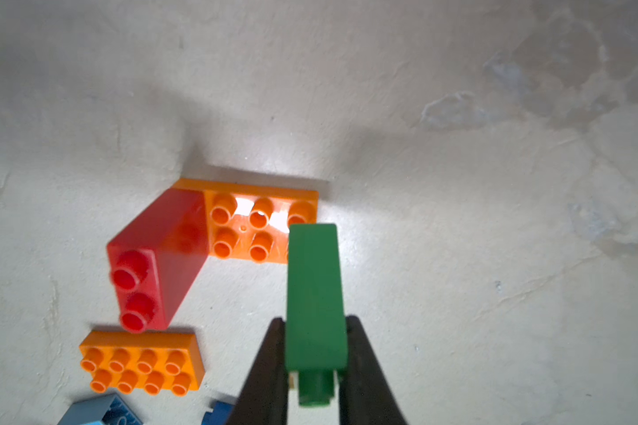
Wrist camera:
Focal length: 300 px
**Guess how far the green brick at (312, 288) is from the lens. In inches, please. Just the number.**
3.5

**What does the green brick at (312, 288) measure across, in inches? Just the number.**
0.6

